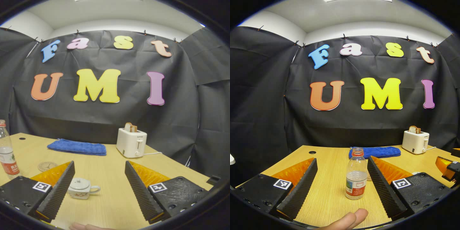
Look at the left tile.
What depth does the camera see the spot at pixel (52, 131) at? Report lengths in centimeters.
79.0
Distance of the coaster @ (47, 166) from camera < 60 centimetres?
yes
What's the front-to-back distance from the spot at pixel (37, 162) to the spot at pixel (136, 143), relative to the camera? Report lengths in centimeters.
21.2
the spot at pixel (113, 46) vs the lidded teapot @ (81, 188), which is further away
spot at pixel (113, 46)
